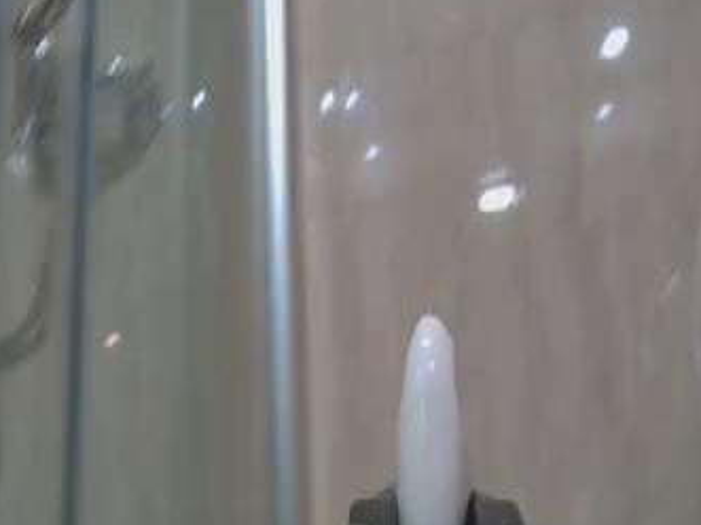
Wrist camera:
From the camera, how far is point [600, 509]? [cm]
72.9cm or so.
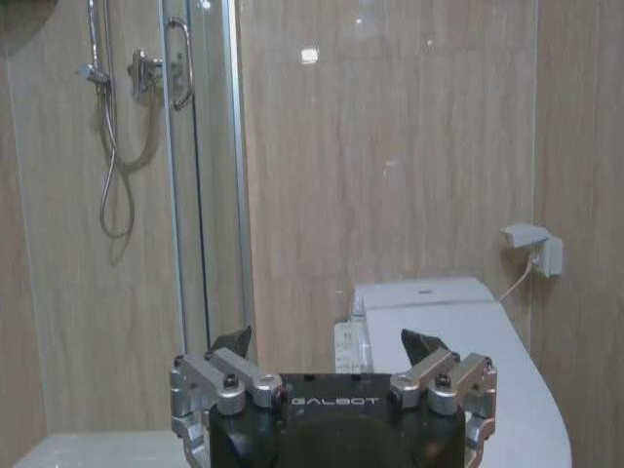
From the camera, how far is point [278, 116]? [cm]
118.4cm or so.
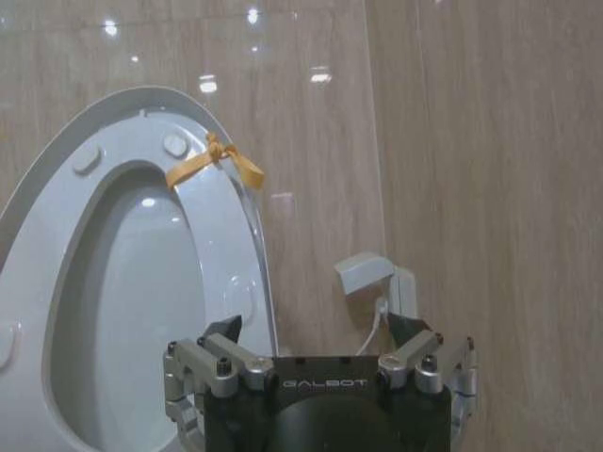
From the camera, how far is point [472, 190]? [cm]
48.8cm or so.
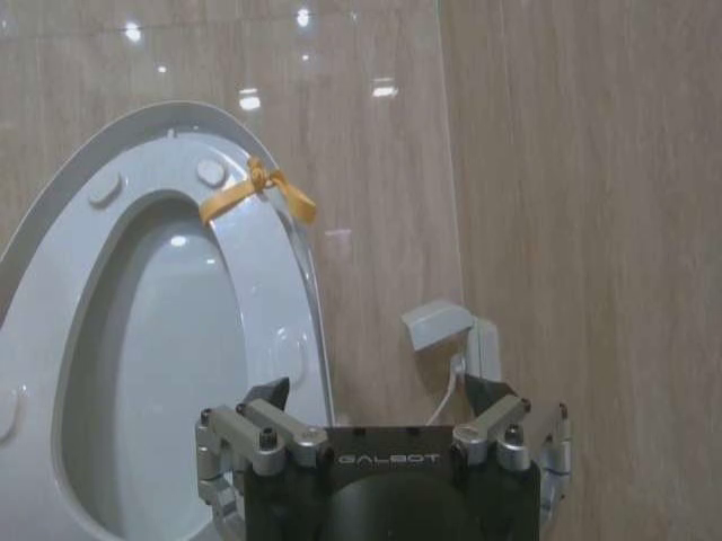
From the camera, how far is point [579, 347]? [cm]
48.5cm or so.
